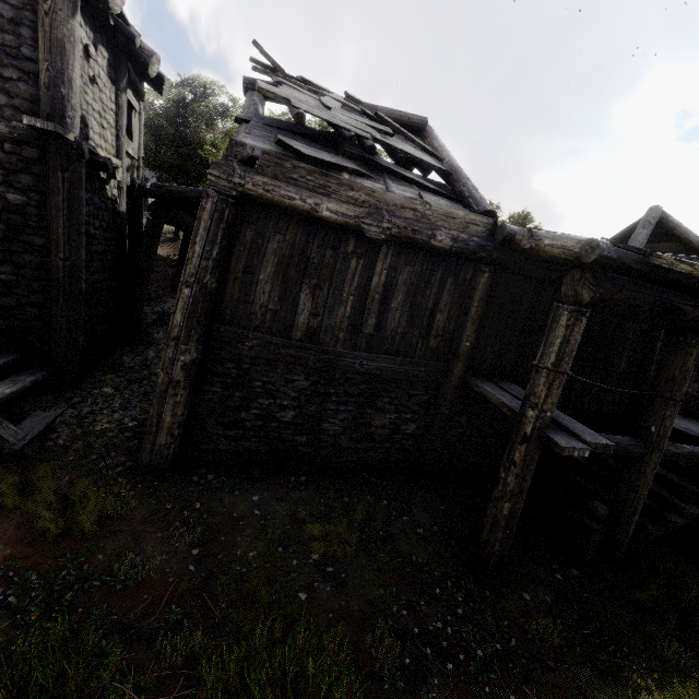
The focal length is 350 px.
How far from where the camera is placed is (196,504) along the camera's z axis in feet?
17.2

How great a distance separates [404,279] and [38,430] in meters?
6.84

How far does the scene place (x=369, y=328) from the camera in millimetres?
6320

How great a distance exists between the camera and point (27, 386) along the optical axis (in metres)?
6.38

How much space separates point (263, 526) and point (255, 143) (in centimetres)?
626

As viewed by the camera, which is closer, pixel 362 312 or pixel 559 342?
pixel 559 342

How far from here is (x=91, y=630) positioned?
339cm

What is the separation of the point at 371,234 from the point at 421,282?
1.31m

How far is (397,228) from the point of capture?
611cm

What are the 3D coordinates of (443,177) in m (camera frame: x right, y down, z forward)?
(2.21, -4.03, 8.18)

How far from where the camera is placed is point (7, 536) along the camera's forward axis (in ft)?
14.0

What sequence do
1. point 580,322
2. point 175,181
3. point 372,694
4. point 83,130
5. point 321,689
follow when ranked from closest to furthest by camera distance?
point 321,689
point 372,694
point 580,322
point 83,130
point 175,181

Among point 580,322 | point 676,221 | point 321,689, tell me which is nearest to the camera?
point 321,689

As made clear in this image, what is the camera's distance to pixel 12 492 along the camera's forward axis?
4793 millimetres

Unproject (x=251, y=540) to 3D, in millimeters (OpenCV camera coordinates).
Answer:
(-1392, 2714, 4977)

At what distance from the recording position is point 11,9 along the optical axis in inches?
237

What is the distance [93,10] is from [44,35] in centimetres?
165

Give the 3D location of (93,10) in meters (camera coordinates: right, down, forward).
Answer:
(-5.12, -6.78, 6.99)

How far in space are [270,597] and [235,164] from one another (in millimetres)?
6026

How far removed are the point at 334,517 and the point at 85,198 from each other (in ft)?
26.6

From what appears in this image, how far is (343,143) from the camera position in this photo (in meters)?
6.79

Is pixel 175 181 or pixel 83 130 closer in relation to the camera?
pixel 83 130
